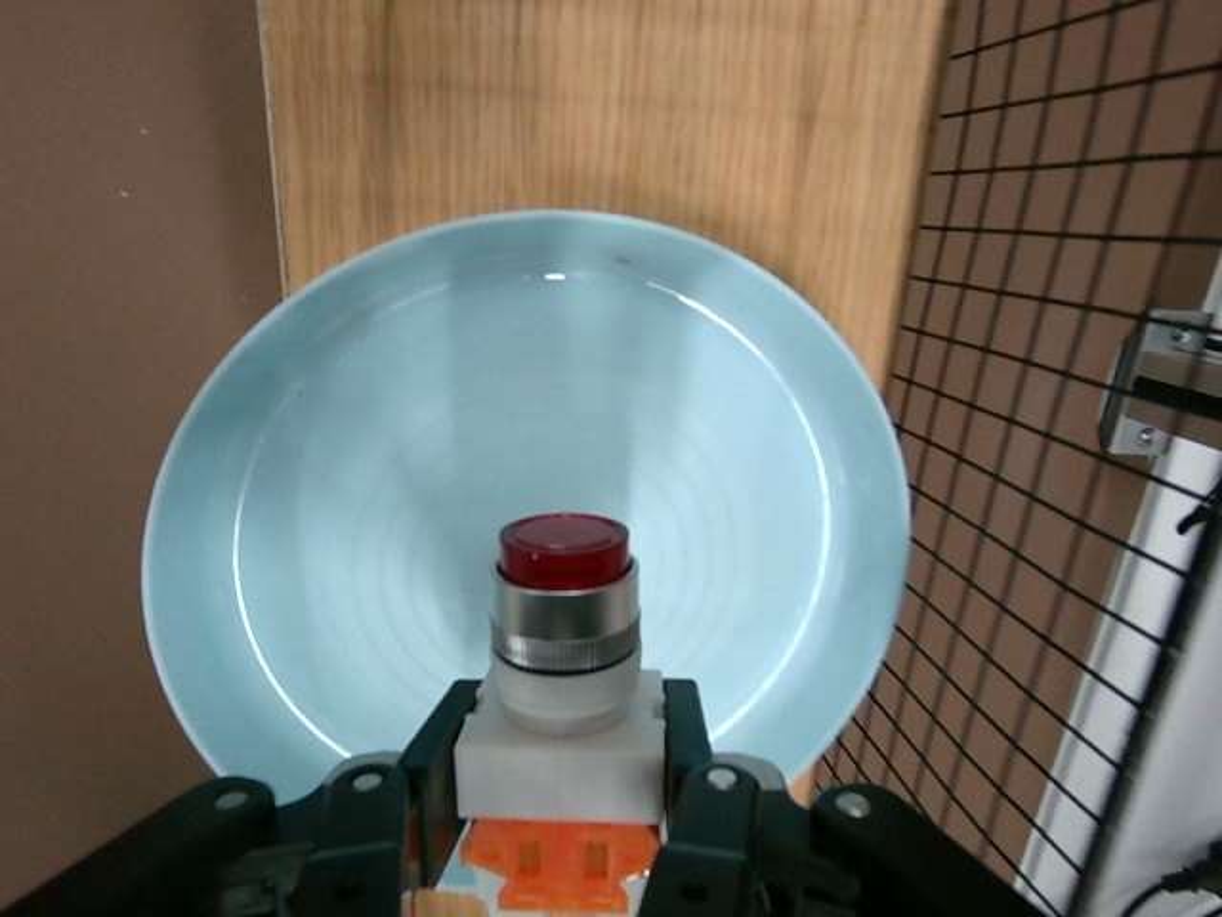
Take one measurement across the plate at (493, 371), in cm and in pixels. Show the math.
Physical size: about 17.3 cm
Opposite edges: (149, 517), (903, 483)
Size in the image = sqrt((903 - 149)^2 + (517 - 483)^2) = 755 px
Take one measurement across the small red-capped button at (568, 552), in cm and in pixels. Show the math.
Physical size: about 2.3 cm
Opposite edges: (501, 552), (627, 552)
Size in the image = 627 - 501 = 126 px
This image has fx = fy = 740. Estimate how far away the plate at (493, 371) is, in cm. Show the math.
Distance = focal length * physical size / size in the image = 740 * 17.3 / 755 = 17.0 cm
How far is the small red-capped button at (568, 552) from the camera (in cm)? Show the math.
Distance = focal length * physical size / size in the image = 740 * 2.3 / 126 = 13.5 cm
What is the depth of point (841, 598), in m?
0.20
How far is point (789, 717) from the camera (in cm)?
21.4
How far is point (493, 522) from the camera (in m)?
0.19
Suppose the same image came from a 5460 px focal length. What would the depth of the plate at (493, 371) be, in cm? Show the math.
Distance = focal length * physical size / size in the image = 5460 * 17.3 / 755 = 125.1 cm
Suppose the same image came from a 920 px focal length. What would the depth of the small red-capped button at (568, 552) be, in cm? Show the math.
Distance = focal length * physical size / size in the image = 920 * 2.3 / 126 = 16.8 cm
